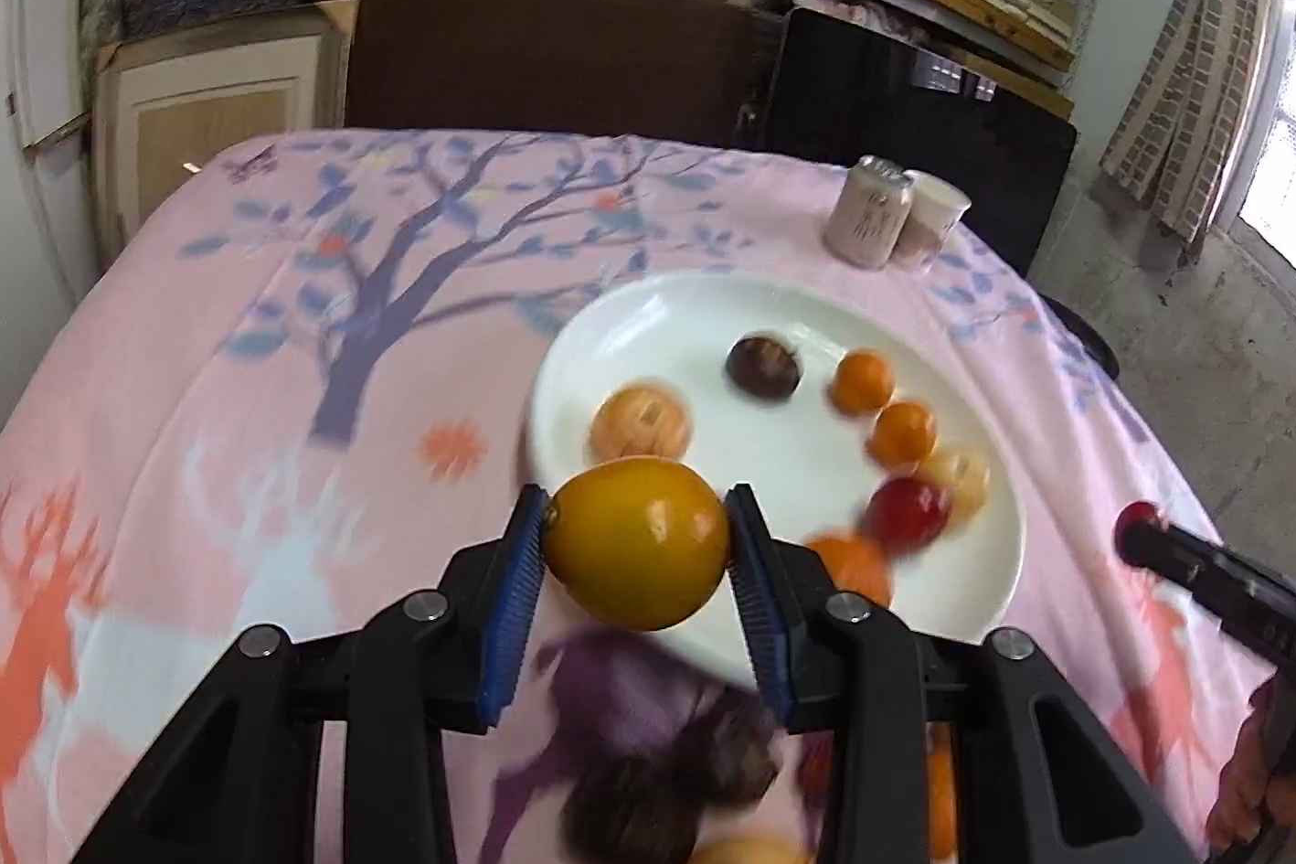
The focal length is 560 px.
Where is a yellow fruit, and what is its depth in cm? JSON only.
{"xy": [634, 538], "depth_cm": 10.1}
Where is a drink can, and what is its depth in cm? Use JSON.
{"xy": [863, 229], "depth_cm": 45.8}
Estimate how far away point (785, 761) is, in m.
0.167
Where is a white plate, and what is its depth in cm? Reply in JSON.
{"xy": [670, 327], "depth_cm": 31.9}
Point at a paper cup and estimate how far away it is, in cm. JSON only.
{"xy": [940, 204], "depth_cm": 45.0}
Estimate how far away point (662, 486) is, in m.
0.107
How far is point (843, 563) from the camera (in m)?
0.184
